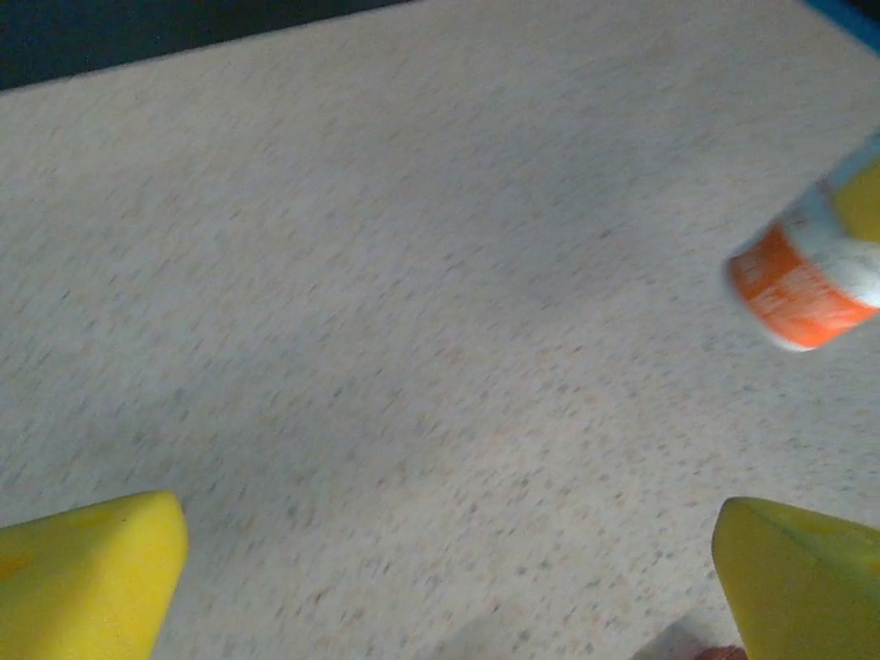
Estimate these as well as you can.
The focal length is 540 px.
To reach the bottle at pixel column 809, row 274, the hand has to go right.
From where the picture was taken, the bottle at pixel column 809, row 274 is about 16.7 centimetres away.
